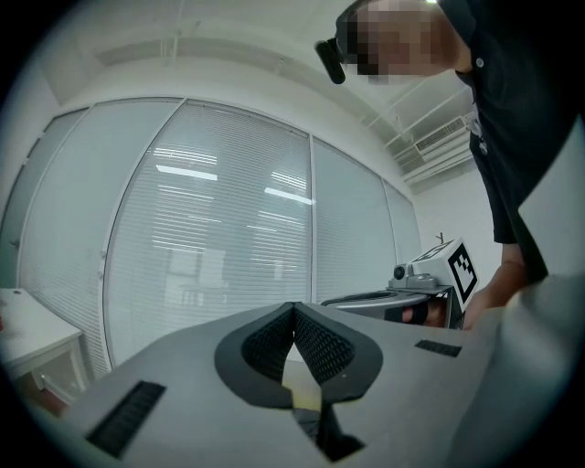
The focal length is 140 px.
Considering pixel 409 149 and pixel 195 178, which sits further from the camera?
pixel 409 149

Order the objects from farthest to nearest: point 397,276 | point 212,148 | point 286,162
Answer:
point 286,162
point 212,148
point 397,276

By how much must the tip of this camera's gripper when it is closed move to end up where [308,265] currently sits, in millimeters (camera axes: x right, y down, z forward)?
(76, 124, 685)

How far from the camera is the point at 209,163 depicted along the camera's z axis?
0.669 metres

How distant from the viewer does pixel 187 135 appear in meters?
0.630

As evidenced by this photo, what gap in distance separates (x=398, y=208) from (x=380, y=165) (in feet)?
2.143

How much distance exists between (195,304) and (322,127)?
1.778 m

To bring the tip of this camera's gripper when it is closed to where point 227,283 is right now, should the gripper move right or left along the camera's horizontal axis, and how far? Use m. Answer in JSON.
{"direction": "left", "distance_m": 0.321}

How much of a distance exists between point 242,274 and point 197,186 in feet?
1.702

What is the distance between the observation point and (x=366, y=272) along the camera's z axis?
100.7 cm

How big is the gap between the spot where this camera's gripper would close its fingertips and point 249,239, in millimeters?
622

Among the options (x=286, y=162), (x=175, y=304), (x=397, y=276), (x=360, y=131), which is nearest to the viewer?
(x=397, y=276)

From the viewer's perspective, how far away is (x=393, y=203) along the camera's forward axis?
1.533m

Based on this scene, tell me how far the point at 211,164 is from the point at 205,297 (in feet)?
2.325

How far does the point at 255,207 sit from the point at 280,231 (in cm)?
19.3

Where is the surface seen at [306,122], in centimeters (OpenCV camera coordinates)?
(12.3, -111.5, 113.2)

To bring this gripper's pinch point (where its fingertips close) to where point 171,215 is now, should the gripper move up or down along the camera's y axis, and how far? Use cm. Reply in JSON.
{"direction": "up", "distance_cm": 15.0}

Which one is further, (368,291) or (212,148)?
(368,291)

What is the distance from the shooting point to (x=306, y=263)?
793 millimetres

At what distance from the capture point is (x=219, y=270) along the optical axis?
59.1cm

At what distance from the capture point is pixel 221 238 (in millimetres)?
624

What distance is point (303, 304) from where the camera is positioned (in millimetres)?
99

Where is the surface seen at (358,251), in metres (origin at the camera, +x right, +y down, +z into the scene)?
(0.502, 0.129, 1.014)

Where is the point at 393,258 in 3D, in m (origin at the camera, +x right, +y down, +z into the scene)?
(1.036, 0.240, 1.253)

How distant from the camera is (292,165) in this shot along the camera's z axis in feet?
3.015

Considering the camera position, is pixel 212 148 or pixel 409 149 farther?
pixel 409 149

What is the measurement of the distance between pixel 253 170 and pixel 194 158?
1.184 feet
